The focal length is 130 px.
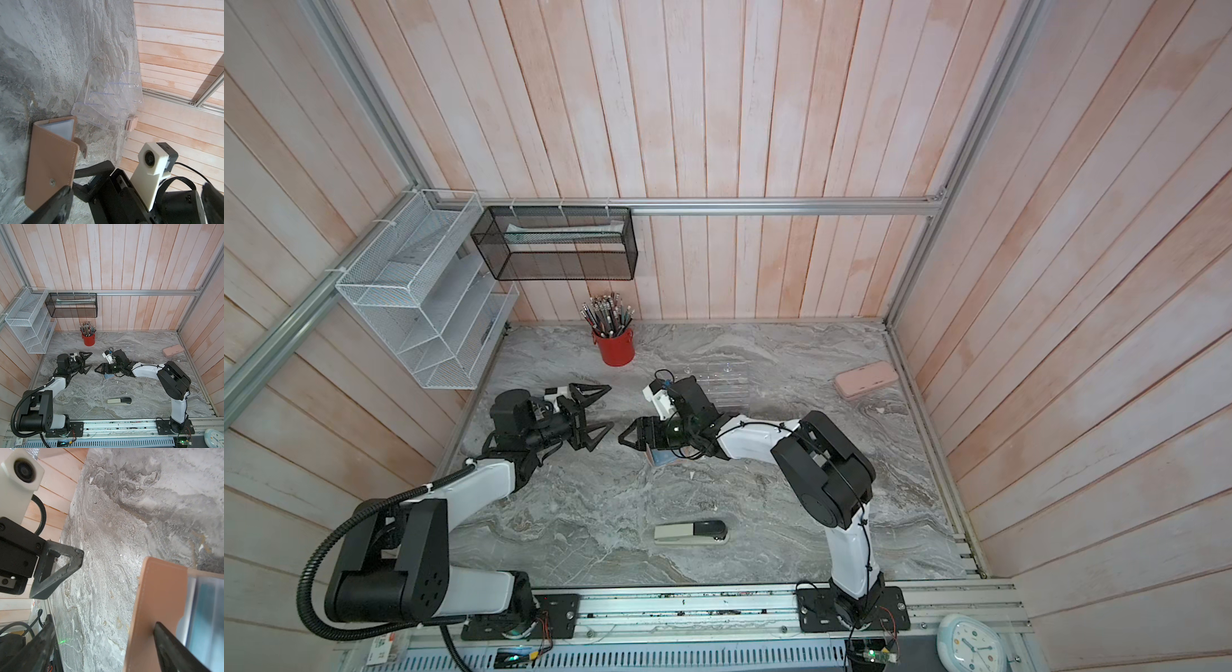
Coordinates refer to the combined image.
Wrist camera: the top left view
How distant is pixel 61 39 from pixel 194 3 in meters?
0.390

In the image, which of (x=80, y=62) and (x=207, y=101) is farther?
(x=207, y=101)

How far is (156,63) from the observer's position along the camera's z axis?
62.2cm

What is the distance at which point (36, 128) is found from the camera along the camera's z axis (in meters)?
0.184

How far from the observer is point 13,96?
0.162 metres

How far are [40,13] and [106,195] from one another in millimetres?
225

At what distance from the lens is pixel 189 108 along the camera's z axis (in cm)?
81.3

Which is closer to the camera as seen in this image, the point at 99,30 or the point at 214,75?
the point at 99,30

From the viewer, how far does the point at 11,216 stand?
7.70 inches

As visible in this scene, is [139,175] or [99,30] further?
[99,30]

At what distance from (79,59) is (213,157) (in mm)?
892

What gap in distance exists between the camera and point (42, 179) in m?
0.183

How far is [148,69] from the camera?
69.0 cm

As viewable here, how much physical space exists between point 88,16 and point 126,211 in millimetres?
276

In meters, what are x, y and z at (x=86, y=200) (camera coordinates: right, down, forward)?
(-0.034, 0.116, 0.193)

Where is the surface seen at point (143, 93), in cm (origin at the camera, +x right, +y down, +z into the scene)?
(22.6, -12.4, 91.0)

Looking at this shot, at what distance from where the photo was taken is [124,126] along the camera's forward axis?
631 millimetres
